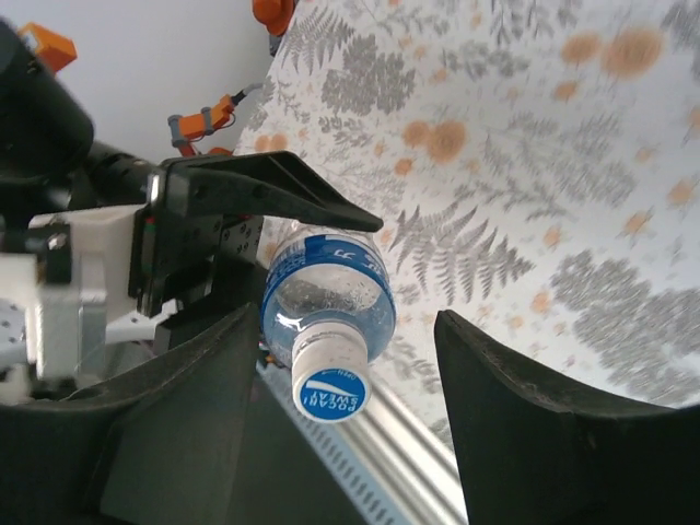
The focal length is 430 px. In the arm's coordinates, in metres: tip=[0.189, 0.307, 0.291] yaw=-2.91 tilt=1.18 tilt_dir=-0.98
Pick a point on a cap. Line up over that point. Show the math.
Cap: at (329, 382)
Spot straight below the gripper: (570, 330)
Offset right in the image ≈ -0.012 m
Offset up in the image ≈ -0.024 m
Image right, in the arm's axes = (cos(yaw), sin(yaw)) = (cos(-2.91), sin(-2.91)) = (-0.973, -0.230)
Image up, in the arm's axes = (-sin(yaw), cos(yaw)) = (0.230, -0.973)
Move = offset right × image right + offset up × image up = -0.012 × (-0.973, -0.230) + (-0.024) × (0.230, -0.973) = (0.006, 0.026) m
Target = tip + move = (0.189, 0.307) + (0.006, 0.026) = (0.195, 0.333) m
Distance to move = √(0.006² + 0.026²) = 0.027 m
Lined up already (within 0.02 m)? 0.027 ≥ 0.02, so no
